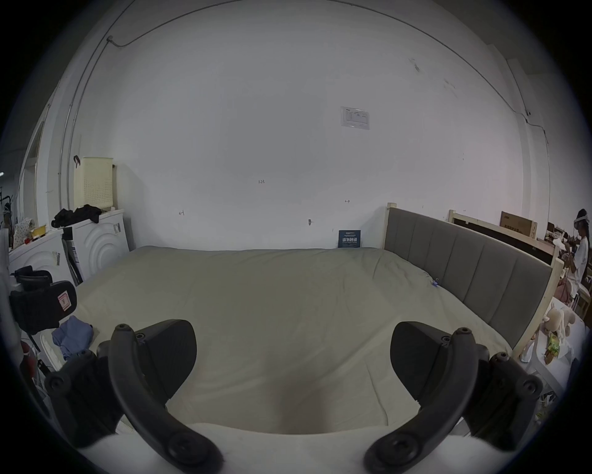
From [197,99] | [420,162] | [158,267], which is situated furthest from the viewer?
[420,162]

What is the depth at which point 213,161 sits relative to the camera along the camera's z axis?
3.537ft

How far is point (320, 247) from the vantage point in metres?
1.303

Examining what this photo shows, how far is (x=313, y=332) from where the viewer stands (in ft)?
1.582

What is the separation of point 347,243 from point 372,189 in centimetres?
45.5

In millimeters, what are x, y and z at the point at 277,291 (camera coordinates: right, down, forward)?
(-78, 221, 699)

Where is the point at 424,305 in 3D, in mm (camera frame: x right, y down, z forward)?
(495, 263, 524)

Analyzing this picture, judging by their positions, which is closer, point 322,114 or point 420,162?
point 322,114

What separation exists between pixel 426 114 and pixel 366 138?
2.499 feet

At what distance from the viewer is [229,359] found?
0.369 m

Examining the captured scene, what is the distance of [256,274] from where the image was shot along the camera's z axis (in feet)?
2.729

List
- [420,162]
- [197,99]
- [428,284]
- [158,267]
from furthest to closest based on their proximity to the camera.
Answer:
[420,162]
[197,99]
[158,267]
[428,284]

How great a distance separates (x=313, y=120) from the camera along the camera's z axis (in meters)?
1.049

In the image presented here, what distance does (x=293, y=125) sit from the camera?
1.052 metres

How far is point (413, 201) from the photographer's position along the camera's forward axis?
1.255 m

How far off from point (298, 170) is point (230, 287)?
85.7cm

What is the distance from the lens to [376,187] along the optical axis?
3.956ft

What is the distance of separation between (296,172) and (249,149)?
1.181 feet

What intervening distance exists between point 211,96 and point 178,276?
4.136 ft

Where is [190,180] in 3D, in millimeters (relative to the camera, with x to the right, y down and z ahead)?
(-780, -416, 1098)

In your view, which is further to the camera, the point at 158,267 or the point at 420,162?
the point at 420,162

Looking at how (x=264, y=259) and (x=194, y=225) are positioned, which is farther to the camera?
(x=194, y=225)

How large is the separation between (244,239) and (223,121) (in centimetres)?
88.3
